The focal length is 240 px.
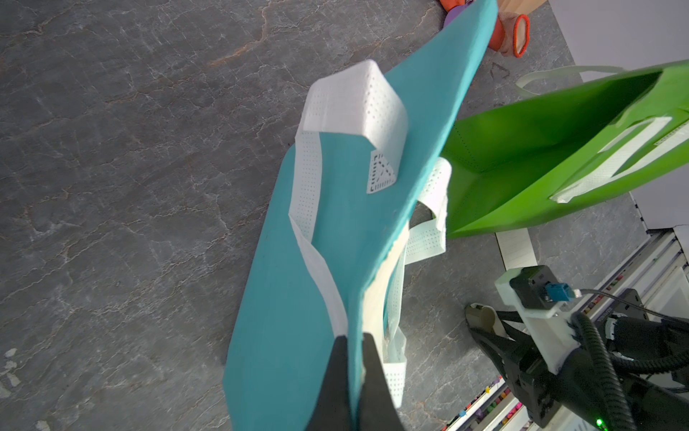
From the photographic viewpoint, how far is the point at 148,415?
0.23m

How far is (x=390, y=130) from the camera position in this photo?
3.50 inches

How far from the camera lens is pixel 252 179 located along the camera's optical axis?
287mm

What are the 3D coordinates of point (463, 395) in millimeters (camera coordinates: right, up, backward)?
(159, -235, -332)

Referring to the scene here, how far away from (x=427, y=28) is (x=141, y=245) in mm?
496

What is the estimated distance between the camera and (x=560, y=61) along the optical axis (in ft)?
1.67

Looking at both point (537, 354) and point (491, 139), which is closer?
point (537, 354)

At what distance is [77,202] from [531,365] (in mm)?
475

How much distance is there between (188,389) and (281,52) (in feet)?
1.25

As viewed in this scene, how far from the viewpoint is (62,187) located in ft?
0.77

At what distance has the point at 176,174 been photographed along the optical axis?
0.27 meters

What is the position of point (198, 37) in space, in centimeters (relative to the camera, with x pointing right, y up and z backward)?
(-18.0, 19.8, -29.1)

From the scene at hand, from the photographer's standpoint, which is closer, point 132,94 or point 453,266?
point 132,94

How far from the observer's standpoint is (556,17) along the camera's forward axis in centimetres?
53.1

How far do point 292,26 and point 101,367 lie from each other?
417mm

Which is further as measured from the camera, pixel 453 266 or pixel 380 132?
pixel 453 266

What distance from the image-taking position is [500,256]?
38.4 cm
